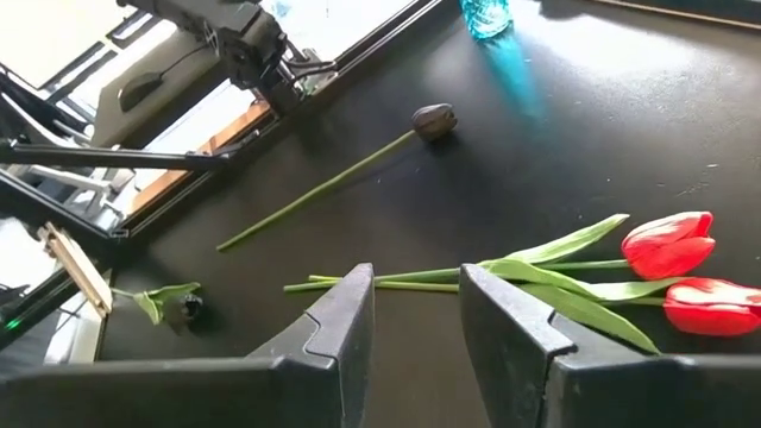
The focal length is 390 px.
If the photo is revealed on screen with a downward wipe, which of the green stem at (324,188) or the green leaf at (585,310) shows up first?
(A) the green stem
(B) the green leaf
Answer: A
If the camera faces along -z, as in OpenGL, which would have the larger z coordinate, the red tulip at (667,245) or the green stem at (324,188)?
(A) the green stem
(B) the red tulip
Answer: B
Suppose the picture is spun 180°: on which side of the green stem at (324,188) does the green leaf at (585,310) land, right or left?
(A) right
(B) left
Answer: B
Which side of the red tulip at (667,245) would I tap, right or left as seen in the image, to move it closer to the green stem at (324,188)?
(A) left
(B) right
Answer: B
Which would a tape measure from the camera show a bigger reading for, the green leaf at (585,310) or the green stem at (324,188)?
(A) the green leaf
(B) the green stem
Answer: B
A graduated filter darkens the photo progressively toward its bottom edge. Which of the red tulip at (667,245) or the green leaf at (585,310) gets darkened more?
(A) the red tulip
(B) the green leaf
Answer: B
